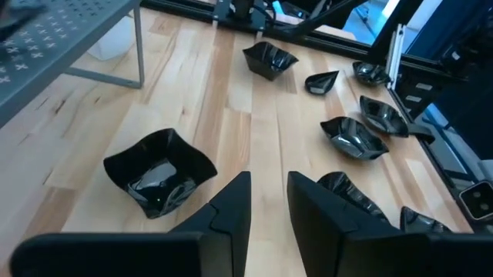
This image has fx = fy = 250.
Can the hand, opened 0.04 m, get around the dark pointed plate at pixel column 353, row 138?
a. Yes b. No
b.
